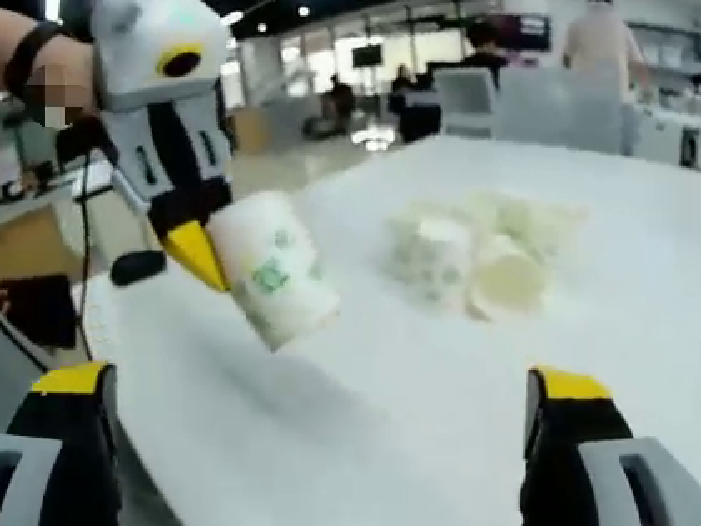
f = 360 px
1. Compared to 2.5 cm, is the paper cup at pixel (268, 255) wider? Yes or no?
yes
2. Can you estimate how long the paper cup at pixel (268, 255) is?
around 8.4 cm
